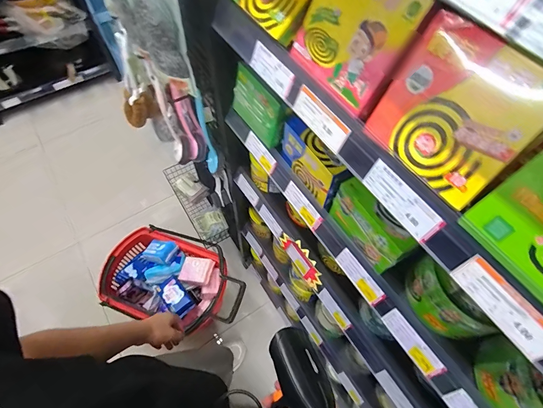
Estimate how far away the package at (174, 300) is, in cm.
123.7
